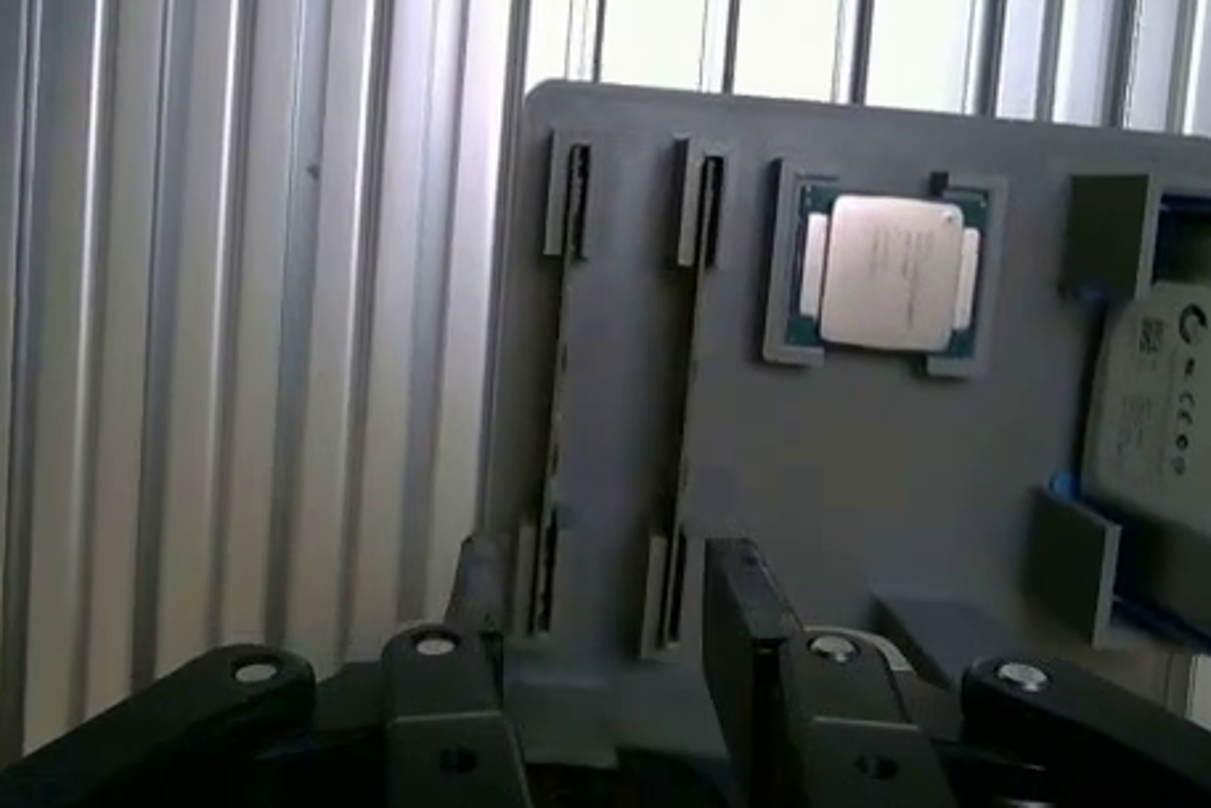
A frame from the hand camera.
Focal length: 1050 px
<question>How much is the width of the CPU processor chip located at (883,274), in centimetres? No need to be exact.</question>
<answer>approximately 5 centimetres</answer>
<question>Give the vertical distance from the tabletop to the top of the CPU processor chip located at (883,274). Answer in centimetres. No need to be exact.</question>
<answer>approximately 2 centimetres</answer>
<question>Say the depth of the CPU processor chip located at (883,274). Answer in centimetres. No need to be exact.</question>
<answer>approximately 29 centimetres</answer>
